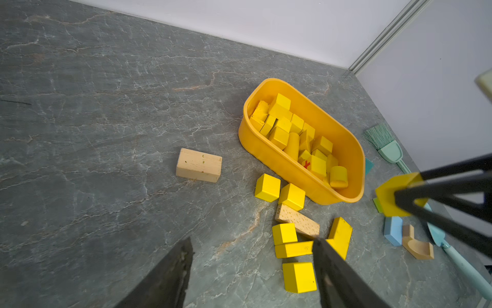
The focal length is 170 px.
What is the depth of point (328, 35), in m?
0.588
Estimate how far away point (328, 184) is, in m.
0.333
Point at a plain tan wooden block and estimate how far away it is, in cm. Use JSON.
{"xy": [198, 166], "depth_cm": 24.1}
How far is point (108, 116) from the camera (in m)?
0.255
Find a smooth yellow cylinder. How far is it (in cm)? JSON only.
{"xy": [291, 149], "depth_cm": 32.7}
